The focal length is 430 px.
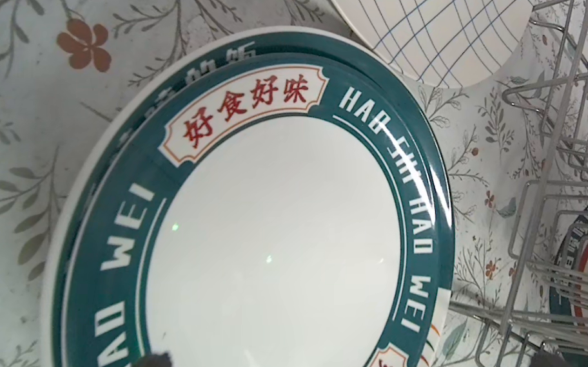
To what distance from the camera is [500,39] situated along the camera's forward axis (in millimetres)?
297

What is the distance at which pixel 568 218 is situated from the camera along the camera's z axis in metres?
0.38

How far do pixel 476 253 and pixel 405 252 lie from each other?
0.10 meters

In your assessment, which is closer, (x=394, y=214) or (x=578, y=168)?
(x=394, y=214)

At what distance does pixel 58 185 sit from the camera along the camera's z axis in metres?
0.17

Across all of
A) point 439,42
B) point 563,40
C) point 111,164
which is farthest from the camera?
point 563,40

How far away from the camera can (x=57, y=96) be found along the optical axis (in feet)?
0.55

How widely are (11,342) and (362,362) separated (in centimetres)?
15.1

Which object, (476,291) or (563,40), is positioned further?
(563,40)

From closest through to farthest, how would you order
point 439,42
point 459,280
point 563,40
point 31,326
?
1. point 31,326
2. point 439,42
3. point 459,280
4. point 563,40

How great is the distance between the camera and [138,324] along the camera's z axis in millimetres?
171

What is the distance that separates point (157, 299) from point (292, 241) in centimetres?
6.4

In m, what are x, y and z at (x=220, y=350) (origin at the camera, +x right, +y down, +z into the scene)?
(-0.029, 0.065, 0.197)

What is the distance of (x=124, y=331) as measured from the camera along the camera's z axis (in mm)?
166

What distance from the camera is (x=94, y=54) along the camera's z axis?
0.17 meters

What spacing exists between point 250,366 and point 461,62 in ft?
0.70

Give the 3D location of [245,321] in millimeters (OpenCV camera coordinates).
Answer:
(-20, 56, 204)

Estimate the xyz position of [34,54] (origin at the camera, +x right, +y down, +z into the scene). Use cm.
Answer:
(-9.1, -4.4, 16.4)

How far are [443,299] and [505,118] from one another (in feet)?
0.51

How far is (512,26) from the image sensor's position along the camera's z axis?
30.2 centimetres

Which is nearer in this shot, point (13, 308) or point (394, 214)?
point (13, 308)

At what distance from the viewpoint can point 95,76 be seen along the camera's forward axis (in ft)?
0.57

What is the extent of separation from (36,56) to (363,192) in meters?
0.15
